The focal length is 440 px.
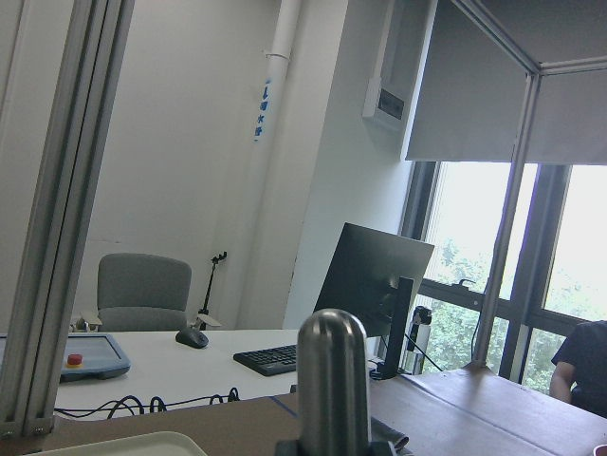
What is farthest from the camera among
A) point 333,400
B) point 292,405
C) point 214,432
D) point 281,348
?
point 281,348

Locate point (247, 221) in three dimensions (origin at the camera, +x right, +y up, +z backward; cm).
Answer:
(-34.8, 5.4, -270.1)

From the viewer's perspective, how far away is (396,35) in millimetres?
2715

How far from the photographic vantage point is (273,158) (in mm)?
2700

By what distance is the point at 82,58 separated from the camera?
52.0 centimetres

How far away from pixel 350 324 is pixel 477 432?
2.818 ft

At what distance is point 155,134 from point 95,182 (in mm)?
2179

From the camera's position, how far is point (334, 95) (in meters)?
2.49

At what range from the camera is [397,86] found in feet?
9.39

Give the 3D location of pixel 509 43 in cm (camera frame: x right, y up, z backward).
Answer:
(55.3, 50.3, -118.3)

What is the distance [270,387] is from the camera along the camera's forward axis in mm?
1133

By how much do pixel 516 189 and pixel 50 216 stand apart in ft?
4.06

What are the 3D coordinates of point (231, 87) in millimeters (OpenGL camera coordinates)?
(-466, 921, -2852)

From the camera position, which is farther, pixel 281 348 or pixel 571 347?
pixel 571 347

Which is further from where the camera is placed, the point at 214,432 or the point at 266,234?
the point at 266,234

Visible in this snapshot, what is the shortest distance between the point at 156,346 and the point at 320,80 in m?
1.79

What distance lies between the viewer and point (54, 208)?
52.0cm

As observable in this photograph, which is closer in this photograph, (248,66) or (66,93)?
(66,93)

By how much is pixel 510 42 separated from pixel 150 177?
6.682 feet

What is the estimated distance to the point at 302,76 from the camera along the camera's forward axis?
2.60 metres

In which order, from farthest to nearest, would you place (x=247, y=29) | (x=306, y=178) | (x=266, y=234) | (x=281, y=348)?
(x=247, y=29), (x=266, y=234), (x=306, y=178), (x=281, y=348)

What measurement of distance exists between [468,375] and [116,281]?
1535 millimetres

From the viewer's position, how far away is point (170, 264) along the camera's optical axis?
86.07 inches
